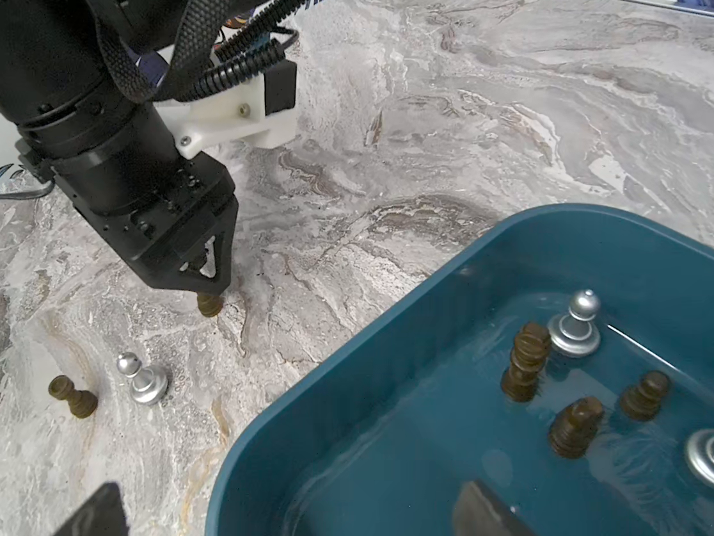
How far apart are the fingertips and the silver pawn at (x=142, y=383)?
20.6 cm.
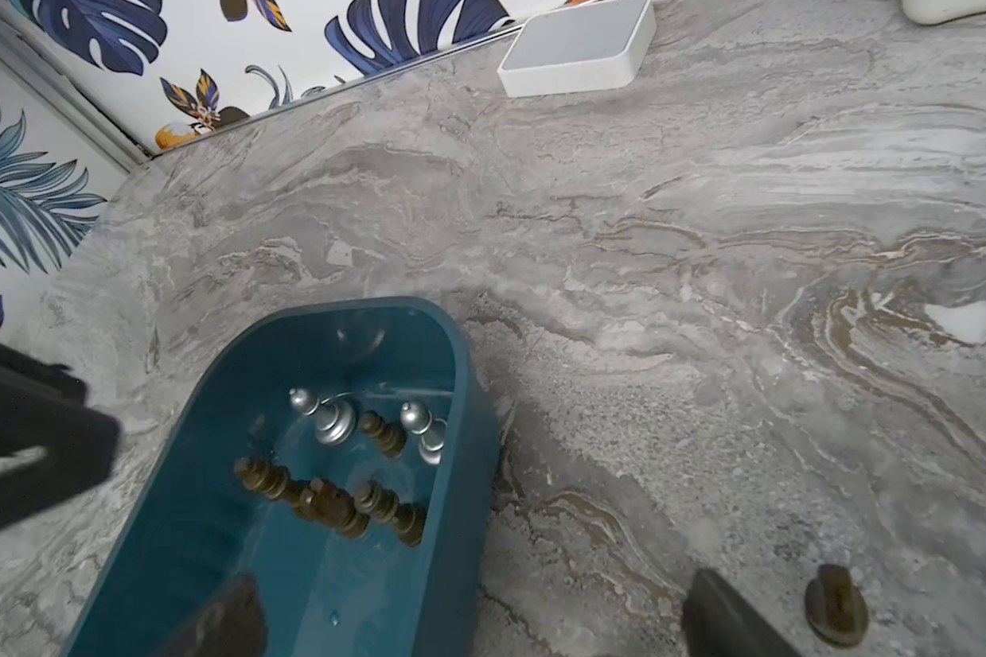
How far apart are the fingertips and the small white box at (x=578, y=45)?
37.6 cm.
